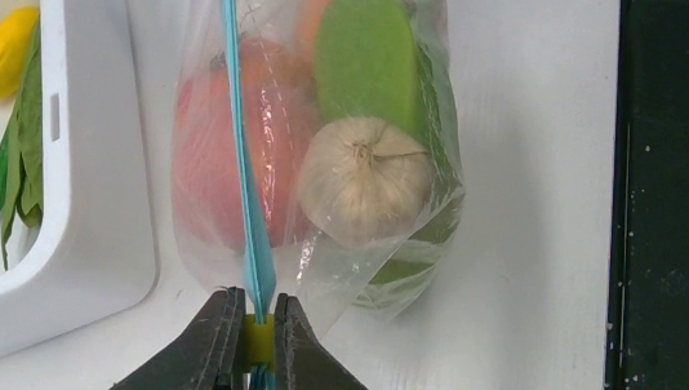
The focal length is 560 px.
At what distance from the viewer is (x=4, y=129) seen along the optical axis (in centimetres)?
58.3

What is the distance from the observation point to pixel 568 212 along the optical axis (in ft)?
1.238

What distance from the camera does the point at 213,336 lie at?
106mm

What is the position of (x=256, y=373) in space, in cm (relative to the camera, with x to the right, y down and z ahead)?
(-2.0, 4.1, 12.5)

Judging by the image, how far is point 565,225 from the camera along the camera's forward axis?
0.375m

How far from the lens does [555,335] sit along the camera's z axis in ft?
1.149

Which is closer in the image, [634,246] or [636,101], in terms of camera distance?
[634,246]

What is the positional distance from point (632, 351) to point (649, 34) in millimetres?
215

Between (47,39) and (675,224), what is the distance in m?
0.425

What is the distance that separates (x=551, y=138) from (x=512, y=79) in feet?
0.182

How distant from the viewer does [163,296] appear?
1.455ft

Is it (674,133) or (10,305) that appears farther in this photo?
(674,133)

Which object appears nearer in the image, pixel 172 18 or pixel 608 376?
pixel 608 376

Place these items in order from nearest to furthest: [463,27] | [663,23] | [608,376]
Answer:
[608,376]
[663,23]
[463,27]

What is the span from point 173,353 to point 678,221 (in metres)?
0.346

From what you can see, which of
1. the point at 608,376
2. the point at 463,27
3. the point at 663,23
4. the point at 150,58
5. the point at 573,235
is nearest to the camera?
the point at 608,376

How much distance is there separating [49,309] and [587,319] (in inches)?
14.05

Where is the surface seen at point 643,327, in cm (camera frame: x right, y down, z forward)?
(17.1, 7.7, 33.8)

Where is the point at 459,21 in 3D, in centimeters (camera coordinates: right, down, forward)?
(8.8, -13.4, 46.0)

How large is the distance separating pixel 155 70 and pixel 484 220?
0.351 m

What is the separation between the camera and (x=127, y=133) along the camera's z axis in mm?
471

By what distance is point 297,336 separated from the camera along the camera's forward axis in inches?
4.24

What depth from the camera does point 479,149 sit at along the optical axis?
41.3 cm
